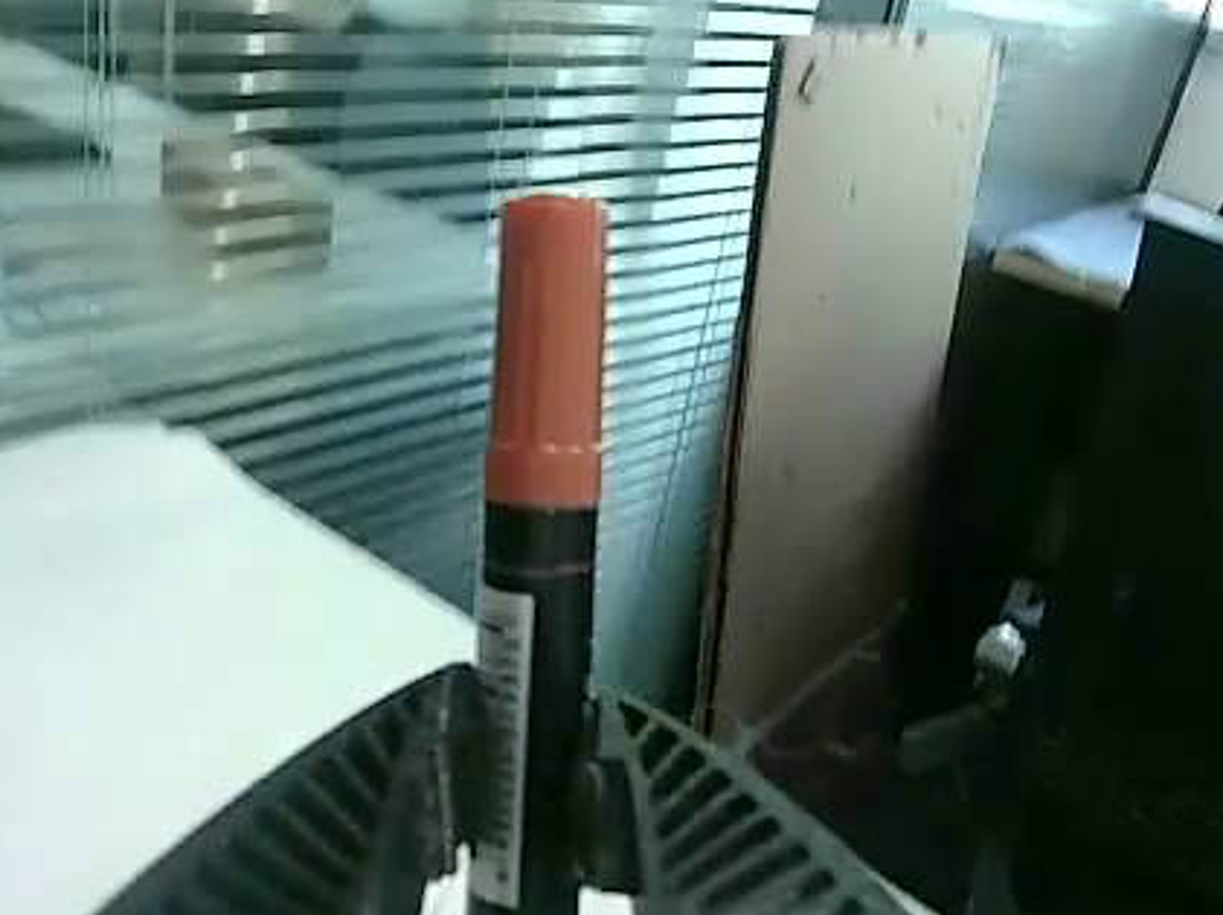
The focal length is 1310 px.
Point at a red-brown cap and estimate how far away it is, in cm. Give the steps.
Position in the image: (550, 294)
Endpoints: (542, 507), (552, 196)
Span in the image = sqrt((552 - 542)^2 + (507 - 196)^2) = 311 px
Actual span ≈ 3.0 cm
Distance from the camera = focal length * actual span / span in the image = 1310 * 3.0 / 311 = 12.6 cm
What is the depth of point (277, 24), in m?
0.73
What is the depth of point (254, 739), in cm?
52.4
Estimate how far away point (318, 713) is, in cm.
54.1
